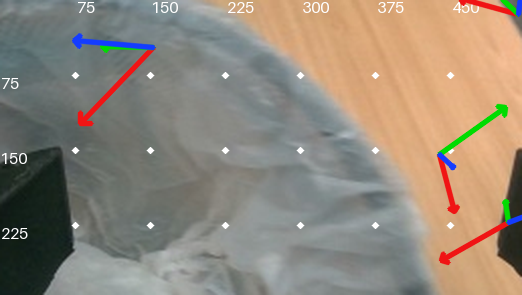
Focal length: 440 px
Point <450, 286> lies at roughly 0.391 meters from the camera.
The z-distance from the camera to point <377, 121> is 0.443 meters.
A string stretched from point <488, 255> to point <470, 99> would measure 0.159 meters.
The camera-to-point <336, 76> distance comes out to 0.459 meters.
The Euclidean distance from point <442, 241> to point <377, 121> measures 0.126 meters.
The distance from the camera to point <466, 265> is 0.399 meters.
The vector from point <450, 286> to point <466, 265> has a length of 0.025 meters.
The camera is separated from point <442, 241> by 0.405 meters.
